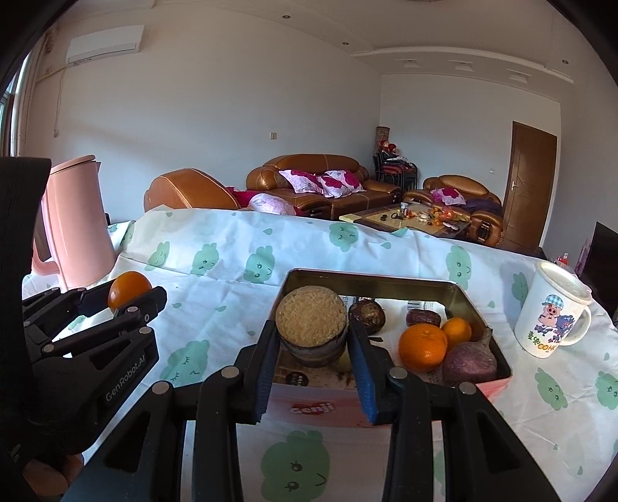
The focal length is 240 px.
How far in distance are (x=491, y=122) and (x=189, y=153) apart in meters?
4.501

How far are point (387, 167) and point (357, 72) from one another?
1.880 metres

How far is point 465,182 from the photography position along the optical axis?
10.018ft

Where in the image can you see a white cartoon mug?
(552,313)

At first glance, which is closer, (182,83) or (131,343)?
(131,343)

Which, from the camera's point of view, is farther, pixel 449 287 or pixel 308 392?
pixel 449 287

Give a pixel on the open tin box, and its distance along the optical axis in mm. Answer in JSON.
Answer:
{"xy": [386, 281], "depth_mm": 256}

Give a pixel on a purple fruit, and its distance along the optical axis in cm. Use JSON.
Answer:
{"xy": [469, 361], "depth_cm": 14.2}

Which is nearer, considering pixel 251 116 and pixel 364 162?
pixel 251 116

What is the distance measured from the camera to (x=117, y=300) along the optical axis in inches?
4.84

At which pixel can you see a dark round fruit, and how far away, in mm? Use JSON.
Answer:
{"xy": [367, 314], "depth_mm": 228}

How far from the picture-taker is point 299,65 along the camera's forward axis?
235.9 cm

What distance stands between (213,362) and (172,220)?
0.299 meters

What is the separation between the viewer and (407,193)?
3278 millimetres

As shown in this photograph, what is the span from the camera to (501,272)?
27.5 cm

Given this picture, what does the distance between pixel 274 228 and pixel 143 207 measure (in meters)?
2.018

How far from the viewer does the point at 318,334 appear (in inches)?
3.97

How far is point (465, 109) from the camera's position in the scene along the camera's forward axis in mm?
2786

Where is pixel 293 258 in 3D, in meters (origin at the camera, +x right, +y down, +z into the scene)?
(-0.026, -0.011, 0.329)

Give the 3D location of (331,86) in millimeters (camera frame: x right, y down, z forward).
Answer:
(303, -2754, 2857)

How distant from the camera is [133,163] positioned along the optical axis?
1578 millimetres
